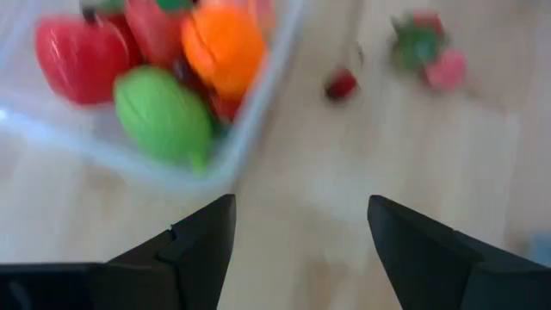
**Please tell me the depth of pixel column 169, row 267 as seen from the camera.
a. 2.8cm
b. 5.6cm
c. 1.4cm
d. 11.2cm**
b

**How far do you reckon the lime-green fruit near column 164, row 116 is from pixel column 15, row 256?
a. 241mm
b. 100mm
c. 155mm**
c

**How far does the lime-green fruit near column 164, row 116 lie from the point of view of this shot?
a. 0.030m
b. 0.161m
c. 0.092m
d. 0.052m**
b

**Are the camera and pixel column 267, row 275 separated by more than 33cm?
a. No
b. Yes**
a

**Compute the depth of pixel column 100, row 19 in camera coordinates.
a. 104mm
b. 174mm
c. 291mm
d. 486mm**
b

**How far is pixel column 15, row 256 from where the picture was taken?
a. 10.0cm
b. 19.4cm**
b

